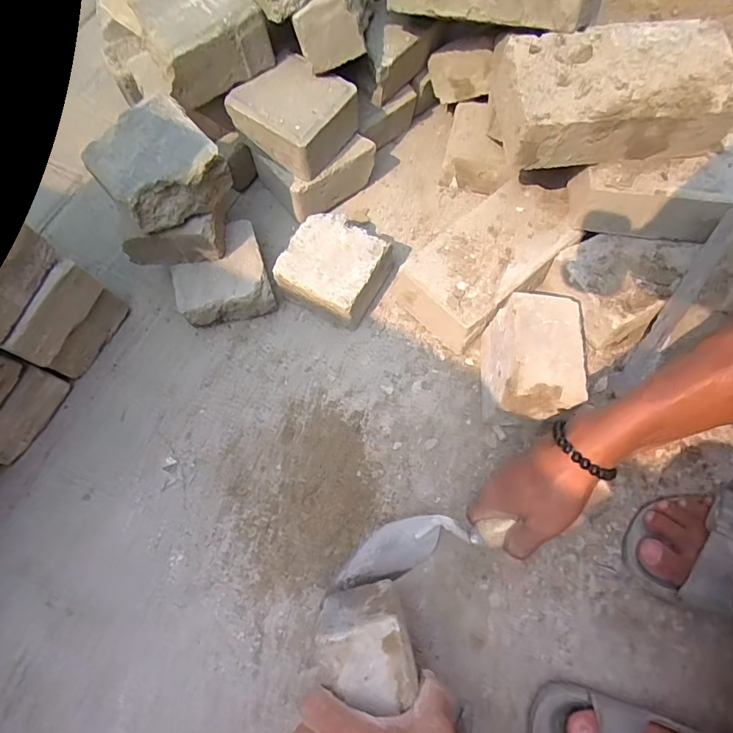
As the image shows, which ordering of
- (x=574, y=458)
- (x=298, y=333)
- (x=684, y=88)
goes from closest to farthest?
1. (x=574, y=458)
2. (x=684, y=88)
3. (x=298, y=333)

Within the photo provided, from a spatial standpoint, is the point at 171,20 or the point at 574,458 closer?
the point at 574,458

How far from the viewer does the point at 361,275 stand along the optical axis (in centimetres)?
52.4

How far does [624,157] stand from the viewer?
48.5 centimetres

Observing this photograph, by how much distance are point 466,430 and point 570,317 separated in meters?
0.159

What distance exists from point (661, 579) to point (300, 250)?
1.590ft

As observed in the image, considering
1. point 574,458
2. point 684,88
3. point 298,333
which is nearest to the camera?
point 574,458

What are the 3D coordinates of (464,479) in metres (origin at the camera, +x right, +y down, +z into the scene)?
(0.104, 0.120, 0.505)

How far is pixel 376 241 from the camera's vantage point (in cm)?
53.8

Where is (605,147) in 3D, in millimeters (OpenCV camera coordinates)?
(233, -213, 465)

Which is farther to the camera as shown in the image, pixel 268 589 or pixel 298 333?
pixel 298 333

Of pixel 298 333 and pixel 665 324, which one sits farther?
pixel 298 333

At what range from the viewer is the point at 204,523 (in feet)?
1.637

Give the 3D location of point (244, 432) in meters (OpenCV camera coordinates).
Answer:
(-0.136, 0.074, 0.535)

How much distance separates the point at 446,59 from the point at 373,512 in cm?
54.8

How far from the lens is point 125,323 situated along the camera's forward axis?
1.892 feet

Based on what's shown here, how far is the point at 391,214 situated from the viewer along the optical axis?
630mm

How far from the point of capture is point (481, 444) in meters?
0.515

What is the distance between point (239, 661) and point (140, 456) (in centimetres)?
23.1

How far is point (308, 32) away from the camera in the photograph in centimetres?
48.7

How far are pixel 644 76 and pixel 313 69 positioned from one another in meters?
0.331

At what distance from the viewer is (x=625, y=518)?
475 mm

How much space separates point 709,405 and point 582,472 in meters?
0.098
